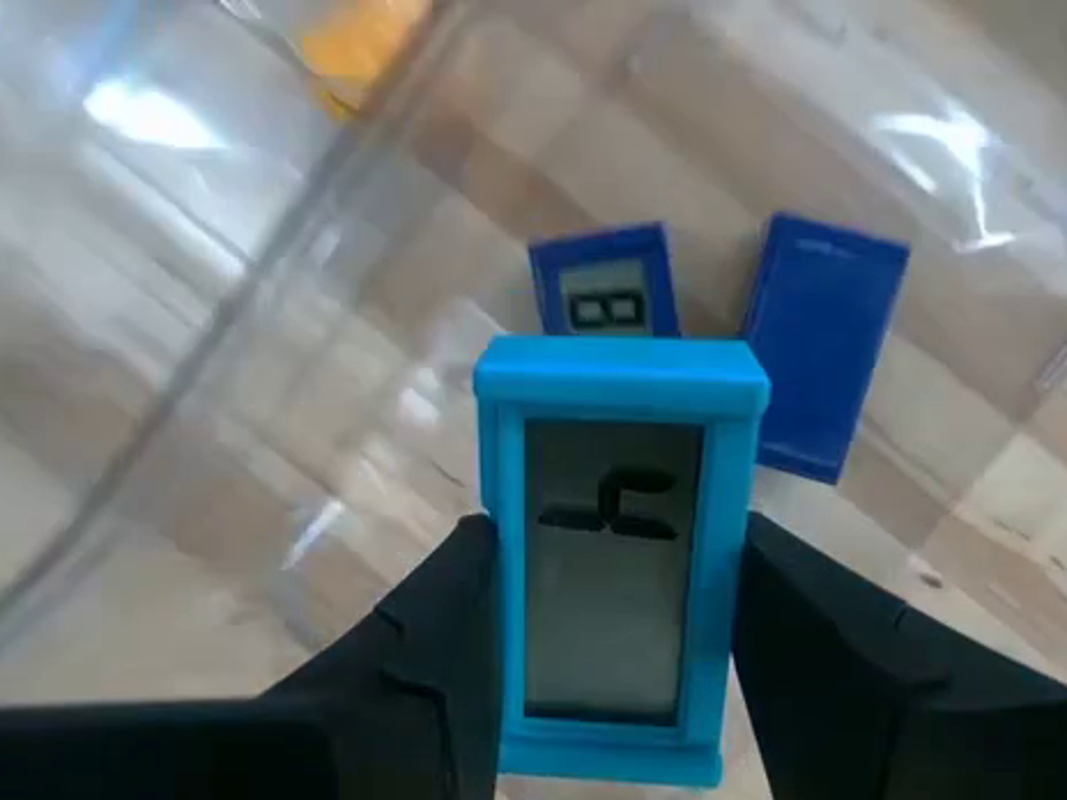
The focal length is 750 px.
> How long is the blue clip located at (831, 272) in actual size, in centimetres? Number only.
6.0
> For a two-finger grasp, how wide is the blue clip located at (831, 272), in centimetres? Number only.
3.2
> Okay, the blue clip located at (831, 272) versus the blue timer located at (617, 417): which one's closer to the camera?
blue timer
